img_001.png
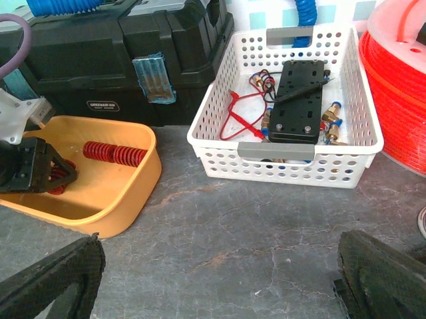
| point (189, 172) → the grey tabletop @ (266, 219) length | 0.131 metres. |
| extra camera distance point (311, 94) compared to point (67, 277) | 0.324 metres. |
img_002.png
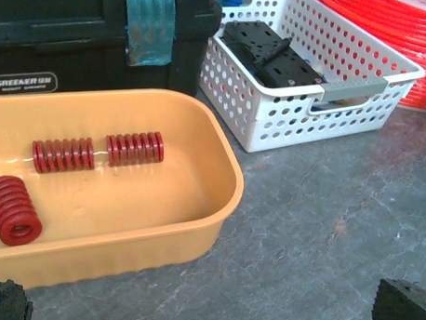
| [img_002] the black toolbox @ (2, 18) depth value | 0.306 metres. |
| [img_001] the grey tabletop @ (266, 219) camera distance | 0.306 metres. |
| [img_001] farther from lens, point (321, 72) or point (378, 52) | Point (321, 72). |
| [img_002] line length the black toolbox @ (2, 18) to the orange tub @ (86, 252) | 0.219 metres. |
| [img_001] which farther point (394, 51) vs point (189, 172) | Point (189, 172). |
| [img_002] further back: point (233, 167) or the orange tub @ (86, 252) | Point (233, 167). |
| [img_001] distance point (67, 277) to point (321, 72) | 0.451 metres. |
